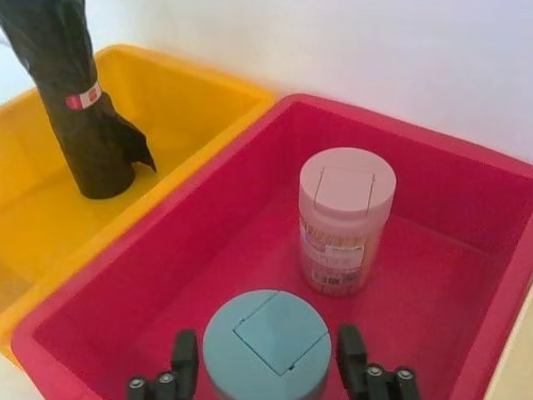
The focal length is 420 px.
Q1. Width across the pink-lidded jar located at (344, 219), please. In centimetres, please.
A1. Around 4.5 centimetres across.

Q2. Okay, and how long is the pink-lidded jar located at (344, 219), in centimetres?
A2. Roughly 8.8 centimetres.

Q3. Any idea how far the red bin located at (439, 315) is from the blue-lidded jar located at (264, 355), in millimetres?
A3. ~144 millimetres

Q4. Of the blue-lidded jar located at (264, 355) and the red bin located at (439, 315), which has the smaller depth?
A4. The blue-lidded jar, by the look of it.

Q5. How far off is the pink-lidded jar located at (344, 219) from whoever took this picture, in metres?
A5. Close to 0.207 metres.

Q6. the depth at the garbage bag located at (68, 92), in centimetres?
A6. Looks like 26.5 centimetres.

